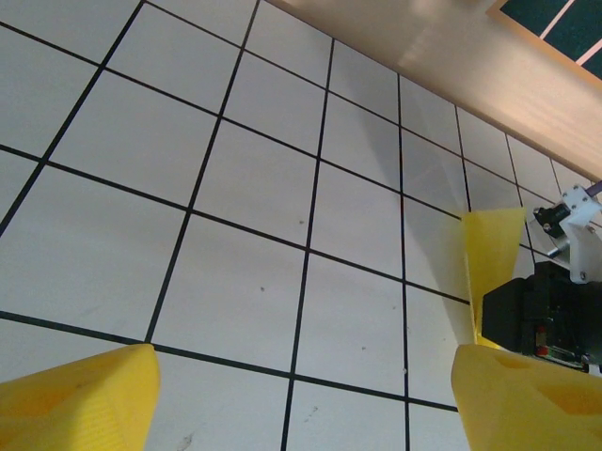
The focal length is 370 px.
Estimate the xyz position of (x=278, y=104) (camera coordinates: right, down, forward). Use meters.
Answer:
(-0.020, -0.122, 0.368)

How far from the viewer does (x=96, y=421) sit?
67 mm

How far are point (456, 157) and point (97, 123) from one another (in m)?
0.399

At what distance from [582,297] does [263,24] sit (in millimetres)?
396

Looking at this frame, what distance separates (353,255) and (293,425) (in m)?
0.145

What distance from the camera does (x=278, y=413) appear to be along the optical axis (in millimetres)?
244

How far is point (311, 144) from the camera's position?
36.4 cm

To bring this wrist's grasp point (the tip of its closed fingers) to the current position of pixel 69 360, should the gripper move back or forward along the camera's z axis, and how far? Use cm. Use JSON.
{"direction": "forward", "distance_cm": 11.3}

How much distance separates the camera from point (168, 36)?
13.52 inches

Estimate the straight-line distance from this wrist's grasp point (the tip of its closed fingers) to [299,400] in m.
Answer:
0.180

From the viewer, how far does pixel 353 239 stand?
13.23 inches

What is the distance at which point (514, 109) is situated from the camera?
1.801 feet

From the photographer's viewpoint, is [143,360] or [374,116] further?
[374,116]

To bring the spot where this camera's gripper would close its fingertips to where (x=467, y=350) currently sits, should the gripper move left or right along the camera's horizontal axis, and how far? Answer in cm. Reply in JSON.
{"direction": "right", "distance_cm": 3.8}

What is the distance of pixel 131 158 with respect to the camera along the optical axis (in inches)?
10.83

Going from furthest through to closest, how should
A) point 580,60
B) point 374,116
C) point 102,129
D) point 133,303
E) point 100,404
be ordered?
1. point 580,60
2. point 374,116
3. point 102,129
4. point 133,303
5. point 100,404

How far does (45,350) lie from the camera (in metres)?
0.204

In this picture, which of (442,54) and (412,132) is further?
(442,54)

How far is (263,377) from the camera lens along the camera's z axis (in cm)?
25.0

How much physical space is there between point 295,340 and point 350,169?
0.597 feet

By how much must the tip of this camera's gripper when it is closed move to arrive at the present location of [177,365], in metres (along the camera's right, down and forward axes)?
(-0.077, 0.051, 0.136)

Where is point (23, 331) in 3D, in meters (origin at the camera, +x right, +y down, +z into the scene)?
(-0.152, 0.057, 0.203)

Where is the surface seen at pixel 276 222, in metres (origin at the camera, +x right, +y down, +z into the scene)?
(-0.019, -0.005, 0.307)

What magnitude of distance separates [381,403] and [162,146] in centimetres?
26.0

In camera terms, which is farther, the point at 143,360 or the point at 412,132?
the point at 412,132

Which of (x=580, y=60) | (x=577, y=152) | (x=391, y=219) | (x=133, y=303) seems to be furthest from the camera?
(x=577, y=152)

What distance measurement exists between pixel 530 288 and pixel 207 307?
0.245m
